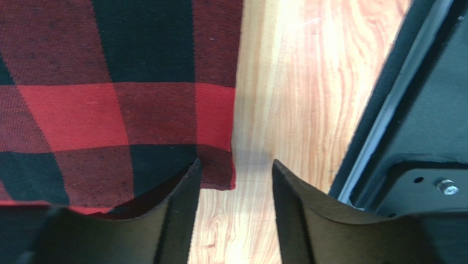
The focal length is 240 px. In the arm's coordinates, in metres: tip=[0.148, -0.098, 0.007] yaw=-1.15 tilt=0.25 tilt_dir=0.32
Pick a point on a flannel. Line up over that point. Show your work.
Flannel: at (117, 66)
Spot straight below the gripper: (236, 162)
Offset right in the picture: about -0.054 m
Offset up in the picture: about 0.066 m
Picture right, in the arm's axes = (cos(yaw), sin(yaw)) = (cos(-1.15), sin(-1.15)) = (0.408, -0.913)
Picture up, in the arm's axes = (-sin(yaw), cos(yaw)) = (0.913, 0.408)
Move = offset right * picture right + offset up * picture up = -0.054 * (0.408, -0.913) + 0.066 * (0.913, 0.408) = (0.038, 0.076) m
Target = tip + move = (0.148, -0.098) + (0.038, 0.076) = (0.186, -0.022) m
Length of the move = sqrt(0.038^2 + 0.076^2) = 0.085 m
Lined up before moving (within 0.02 m)? 0.085 >= 0.02, so no
